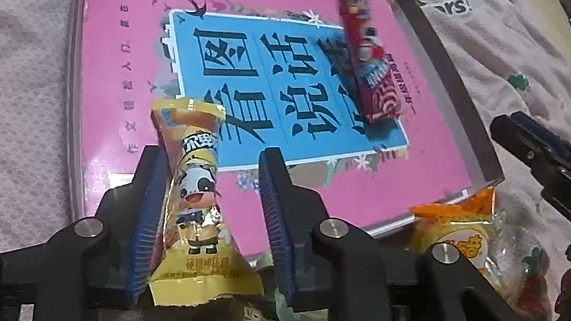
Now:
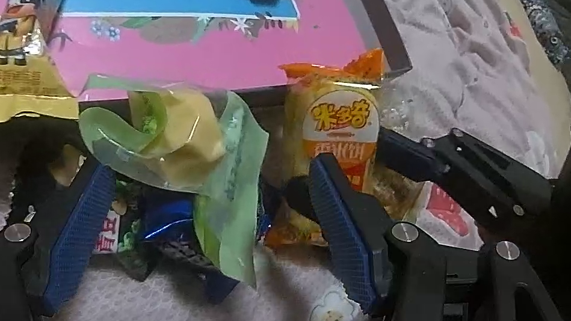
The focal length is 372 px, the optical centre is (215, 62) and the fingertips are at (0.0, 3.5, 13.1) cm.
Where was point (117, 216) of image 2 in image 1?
out of view
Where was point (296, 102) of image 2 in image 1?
[422, 239]
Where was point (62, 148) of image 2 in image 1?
[236, 307]
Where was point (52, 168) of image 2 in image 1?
out of view
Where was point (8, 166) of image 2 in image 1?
[178, 318]
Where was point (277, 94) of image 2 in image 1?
[403, 230]
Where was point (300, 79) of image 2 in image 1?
[427, 219]
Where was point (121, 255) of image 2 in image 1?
out of view
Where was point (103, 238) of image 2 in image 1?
out of view
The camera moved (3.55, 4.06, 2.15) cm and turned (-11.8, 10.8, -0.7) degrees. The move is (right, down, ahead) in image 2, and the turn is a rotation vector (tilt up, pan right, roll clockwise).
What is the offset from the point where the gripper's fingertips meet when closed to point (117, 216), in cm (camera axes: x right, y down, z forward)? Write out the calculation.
Match in image 1: out of view, so can't triangulate
Depth ≈ 12.7 cm
Right of the camera ≈ -3.7 cm
Down from the camera ≈ 5.8 cm
From the fingertips = (right, down, depth) − fingertips = (-3.7, 5.8, 12.7) − (0.0, 3.5, 13.1) = (-3.7, 2.3, -0.4) cm
Between the fingers? no
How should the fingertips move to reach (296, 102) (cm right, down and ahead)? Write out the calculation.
Match in image 1: (422, 239)
Lens distortion: too large to triangulate
Depth ≈ 16.7 cm
Right of the camera = (x − centre x) × depth / focal length = (296 − 215) × 16.7 / 372 = 3.6 cm
Down from the camera = (y − centre y) × depth / focal length = (102 − 62) × 16.7 / 372 = 1.8 cm
From the fingertips = (right, down, depth) − fingertips = (3.6, 1.8, 16.7) − (0.0, 3.5, 13.1) = (3.6, -1.7, 3.6) cm
Between the fingers? no
